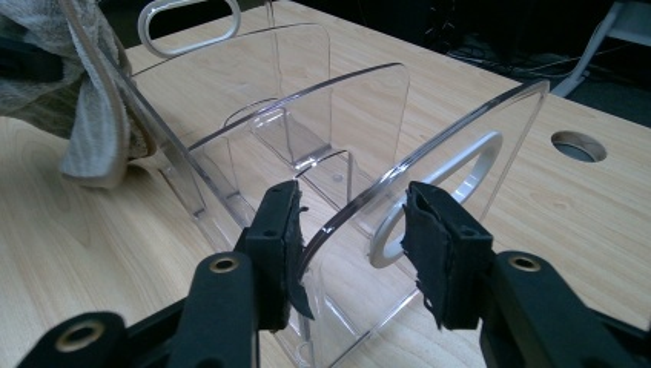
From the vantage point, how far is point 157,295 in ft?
0.74

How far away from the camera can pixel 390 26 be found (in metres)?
1.58

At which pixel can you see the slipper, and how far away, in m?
(83, 115), 0.235 m

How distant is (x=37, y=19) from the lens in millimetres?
188

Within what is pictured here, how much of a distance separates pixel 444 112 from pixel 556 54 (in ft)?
5.76

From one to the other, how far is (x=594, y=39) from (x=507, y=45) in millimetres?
390

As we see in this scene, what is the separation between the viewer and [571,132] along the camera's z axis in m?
0.36

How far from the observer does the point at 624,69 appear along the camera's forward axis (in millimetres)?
1654

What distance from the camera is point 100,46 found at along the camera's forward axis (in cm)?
20.8

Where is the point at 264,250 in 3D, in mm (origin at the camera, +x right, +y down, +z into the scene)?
(-13, 14, 72)

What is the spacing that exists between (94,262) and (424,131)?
1.044 feet

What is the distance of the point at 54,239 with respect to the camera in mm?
256

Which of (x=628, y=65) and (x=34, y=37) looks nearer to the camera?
(x=34, y=37)

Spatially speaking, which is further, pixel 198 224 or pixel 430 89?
pixel 430 89

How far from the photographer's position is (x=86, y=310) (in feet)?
0.71

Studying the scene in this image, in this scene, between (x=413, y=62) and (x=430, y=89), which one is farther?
(x=413, y=62)

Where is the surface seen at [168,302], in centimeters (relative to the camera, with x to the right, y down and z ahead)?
(-10.5, 8.0, 22.3)

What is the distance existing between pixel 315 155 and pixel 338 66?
0.19 meters
